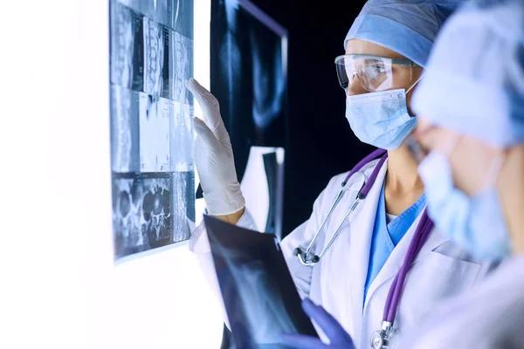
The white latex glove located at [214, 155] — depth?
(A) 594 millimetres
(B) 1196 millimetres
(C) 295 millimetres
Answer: B
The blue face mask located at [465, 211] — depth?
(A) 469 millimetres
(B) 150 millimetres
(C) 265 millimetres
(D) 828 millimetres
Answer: D
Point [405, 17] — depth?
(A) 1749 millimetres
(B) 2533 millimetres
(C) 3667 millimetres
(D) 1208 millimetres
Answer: D
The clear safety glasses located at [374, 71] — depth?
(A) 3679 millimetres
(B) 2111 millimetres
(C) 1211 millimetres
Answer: C
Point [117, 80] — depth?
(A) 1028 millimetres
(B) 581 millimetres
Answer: A
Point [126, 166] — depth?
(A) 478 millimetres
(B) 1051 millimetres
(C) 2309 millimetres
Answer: B
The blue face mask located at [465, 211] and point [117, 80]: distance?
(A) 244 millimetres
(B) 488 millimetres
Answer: B
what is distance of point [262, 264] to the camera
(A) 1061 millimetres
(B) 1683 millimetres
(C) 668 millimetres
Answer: A
